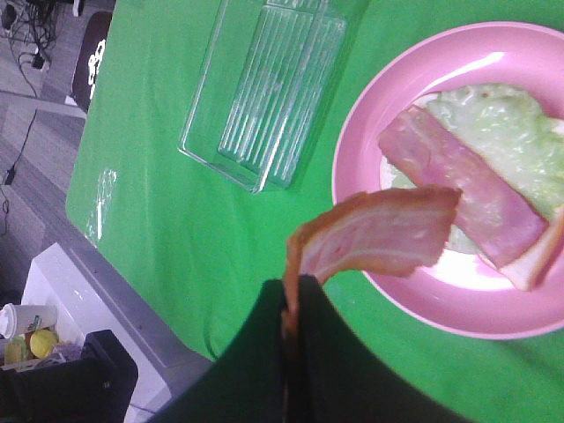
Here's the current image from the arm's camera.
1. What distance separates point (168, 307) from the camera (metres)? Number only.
0.549
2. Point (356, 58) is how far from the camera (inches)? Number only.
15.6
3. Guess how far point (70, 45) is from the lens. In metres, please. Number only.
2.122
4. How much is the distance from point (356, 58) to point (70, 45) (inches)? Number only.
83.4
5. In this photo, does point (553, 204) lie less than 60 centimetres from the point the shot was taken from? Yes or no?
Yes
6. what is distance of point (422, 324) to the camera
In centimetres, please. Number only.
34.1
